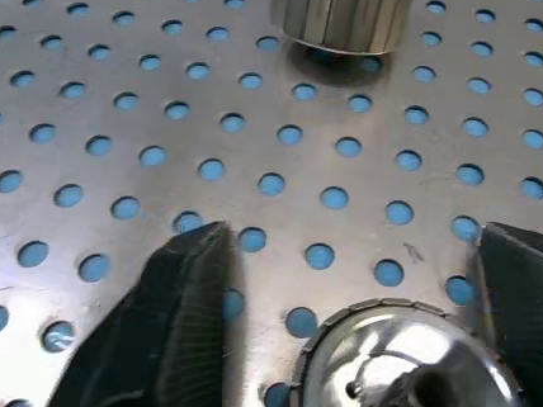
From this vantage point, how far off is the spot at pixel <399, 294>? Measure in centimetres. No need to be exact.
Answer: 10 centimetres
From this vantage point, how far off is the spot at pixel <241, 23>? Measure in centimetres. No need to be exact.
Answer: 15 centimetres
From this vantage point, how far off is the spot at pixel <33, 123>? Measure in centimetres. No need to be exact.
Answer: 13 centimetres
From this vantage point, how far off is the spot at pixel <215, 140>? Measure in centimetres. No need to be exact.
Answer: 12 centimetres
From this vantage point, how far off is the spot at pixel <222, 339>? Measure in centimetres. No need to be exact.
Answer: 10 centimetres
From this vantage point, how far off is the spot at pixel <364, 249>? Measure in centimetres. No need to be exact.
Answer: 11 centimetres
